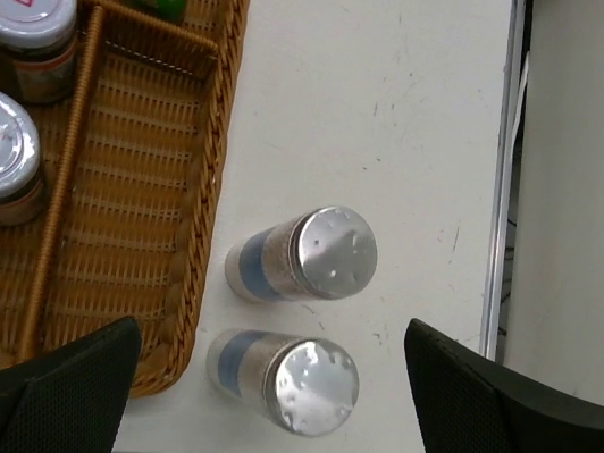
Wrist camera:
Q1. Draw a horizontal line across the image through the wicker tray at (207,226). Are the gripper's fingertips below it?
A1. yes

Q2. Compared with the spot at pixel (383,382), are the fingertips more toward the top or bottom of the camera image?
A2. top

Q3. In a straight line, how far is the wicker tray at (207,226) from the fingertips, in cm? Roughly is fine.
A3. 20

